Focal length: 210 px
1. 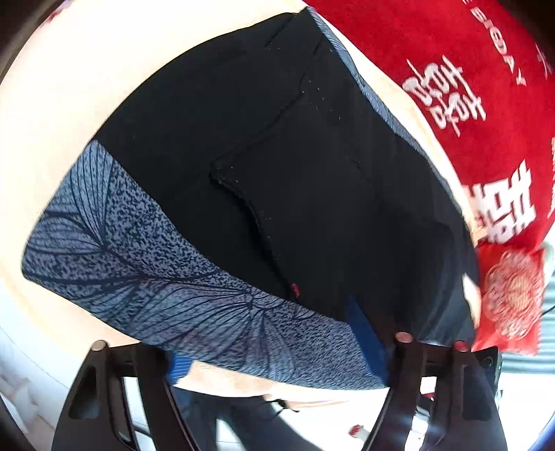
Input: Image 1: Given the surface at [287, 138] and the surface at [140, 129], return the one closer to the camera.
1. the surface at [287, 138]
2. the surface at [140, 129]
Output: 2.
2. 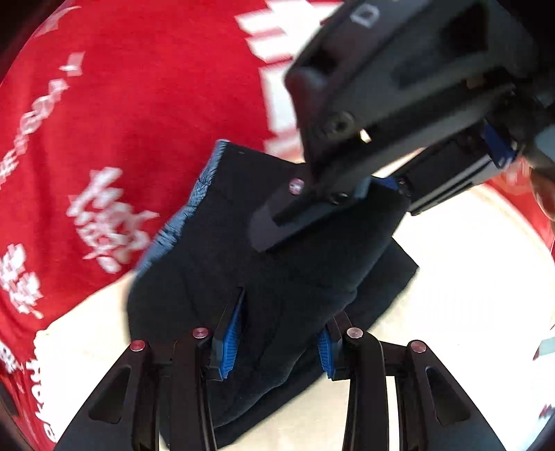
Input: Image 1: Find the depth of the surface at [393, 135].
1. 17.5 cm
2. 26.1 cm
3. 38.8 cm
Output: 2.
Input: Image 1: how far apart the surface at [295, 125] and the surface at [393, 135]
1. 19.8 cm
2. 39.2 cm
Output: 1.
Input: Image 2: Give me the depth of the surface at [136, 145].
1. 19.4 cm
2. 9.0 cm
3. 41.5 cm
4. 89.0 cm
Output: 1.
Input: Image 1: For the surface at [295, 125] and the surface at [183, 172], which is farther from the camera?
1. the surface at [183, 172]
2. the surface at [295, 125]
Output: 2.
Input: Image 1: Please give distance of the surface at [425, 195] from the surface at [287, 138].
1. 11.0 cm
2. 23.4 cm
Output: 2.
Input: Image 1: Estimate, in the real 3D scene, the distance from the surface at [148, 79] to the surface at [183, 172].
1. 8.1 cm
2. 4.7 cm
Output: 1.
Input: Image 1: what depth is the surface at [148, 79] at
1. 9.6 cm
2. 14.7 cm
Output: 1.
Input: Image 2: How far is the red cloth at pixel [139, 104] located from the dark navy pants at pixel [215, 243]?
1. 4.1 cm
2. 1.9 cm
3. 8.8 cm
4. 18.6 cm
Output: 4.
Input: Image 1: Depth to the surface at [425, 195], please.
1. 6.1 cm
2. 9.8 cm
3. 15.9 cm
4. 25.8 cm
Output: 4.
